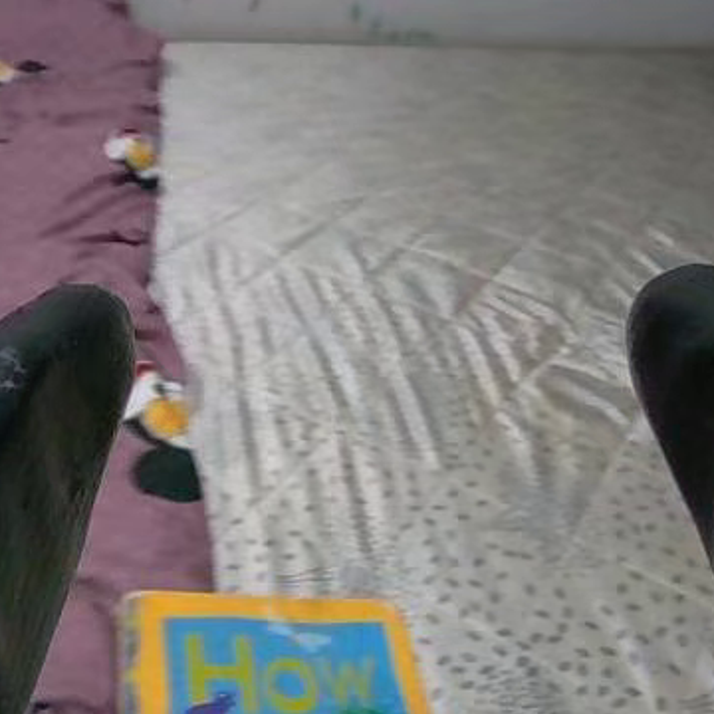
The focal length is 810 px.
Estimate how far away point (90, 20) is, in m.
1.181
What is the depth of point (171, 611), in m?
0.439
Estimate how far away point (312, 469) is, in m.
0.582
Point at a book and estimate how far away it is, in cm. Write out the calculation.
Position in the image: (274, 705)
Opposite edges: (121, 675), (421, 675)
Size in pixels = 421 − 121 = 300 px
Real size ≈ 16.4 cm
Distance = focal length × real size ÷ size in pixels = 810 × 16.4 ÷ 300 = 44.3 cm
